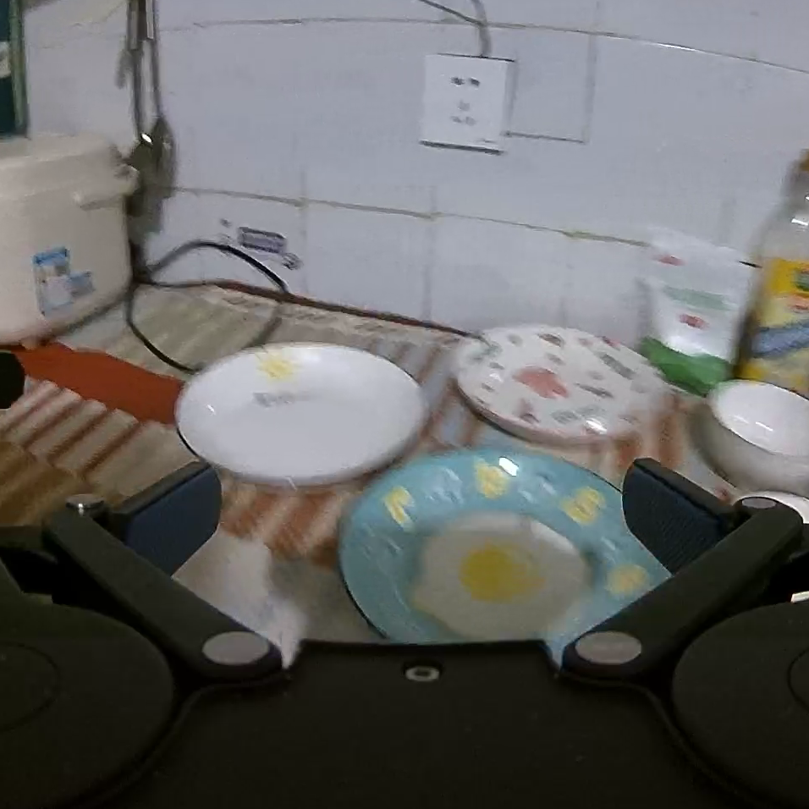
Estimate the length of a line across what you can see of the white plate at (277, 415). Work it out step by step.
Actual size: about 20.2 cm
Opposite edges: (176, 415), (425, 415)
Size in the image = 425 - 176 = 249 px
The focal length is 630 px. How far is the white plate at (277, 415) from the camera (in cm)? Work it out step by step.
Distance from the camera = focal length * actual size / size in the image = 630 * 20.2 / 249 = 51.1 cm
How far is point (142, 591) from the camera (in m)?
0.07
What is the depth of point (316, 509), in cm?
43.0
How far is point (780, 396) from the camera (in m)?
0.49
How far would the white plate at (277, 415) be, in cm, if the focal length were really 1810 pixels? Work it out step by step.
Distance from the camera = focal length * actual size / size in the image = 1810 * 20.2 / 249 = 146.8 cm
